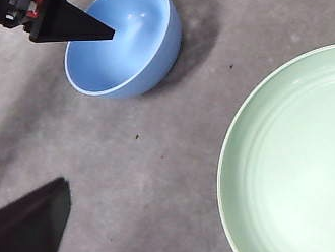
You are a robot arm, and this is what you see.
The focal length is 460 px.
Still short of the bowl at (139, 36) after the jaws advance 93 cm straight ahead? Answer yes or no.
no
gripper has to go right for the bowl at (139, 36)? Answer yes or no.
no
